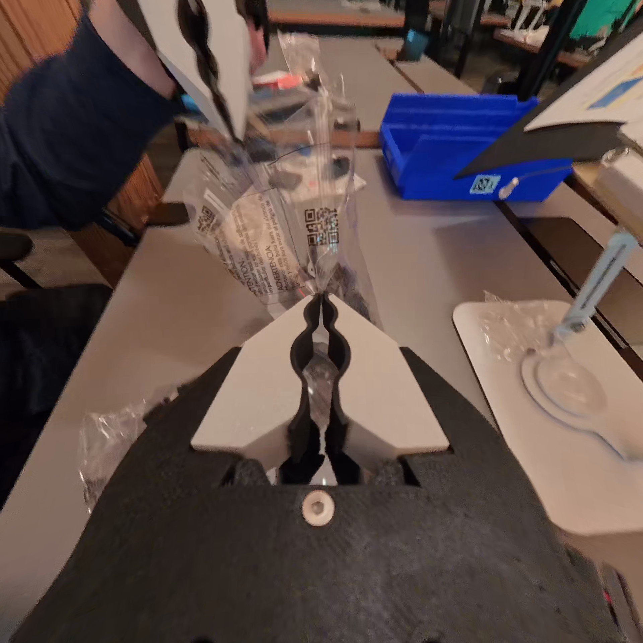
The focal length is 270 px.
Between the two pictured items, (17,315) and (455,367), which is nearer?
(455,367)

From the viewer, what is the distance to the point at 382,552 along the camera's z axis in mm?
44

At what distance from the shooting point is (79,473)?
0.22m

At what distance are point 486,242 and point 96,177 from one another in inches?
21.07

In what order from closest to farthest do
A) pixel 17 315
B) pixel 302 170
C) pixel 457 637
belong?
pixel 457 637 < pixel 302 170 < pixel 17 315

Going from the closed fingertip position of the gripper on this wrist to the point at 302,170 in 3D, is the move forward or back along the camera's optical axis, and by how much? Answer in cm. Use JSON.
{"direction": "back", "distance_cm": 1.8}

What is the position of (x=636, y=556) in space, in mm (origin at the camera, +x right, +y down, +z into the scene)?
(231, 172, 198)

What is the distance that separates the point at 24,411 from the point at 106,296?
21.8cm

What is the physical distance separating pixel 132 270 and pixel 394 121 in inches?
21.91

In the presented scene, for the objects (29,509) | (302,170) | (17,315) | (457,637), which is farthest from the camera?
(17,315)

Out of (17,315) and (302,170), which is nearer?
(302,170)

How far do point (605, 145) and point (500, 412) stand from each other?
23.5 cm

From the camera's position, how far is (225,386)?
0.08 m

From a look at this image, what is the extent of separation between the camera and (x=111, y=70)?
9.99 inches

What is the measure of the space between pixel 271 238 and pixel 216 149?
87 millimetres

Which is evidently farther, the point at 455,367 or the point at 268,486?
the point at 455,367

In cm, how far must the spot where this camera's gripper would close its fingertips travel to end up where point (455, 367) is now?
20.4

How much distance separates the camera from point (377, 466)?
68mm

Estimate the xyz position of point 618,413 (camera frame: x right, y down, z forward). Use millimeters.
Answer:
(281, 87, 255)

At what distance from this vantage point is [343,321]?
10.9 cm

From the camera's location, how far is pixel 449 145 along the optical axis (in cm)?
40.0

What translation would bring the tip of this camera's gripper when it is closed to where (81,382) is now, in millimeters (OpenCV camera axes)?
(-233, 74, 109)

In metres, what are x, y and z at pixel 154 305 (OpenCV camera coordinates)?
(-0.199, -0.019, 0.322)

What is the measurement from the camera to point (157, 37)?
171mm

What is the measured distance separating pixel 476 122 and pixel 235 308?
61.8 centimetres

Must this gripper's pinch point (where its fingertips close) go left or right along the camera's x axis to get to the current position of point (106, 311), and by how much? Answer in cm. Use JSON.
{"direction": "left", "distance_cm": 25.0}

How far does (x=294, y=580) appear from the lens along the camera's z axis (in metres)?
0.04
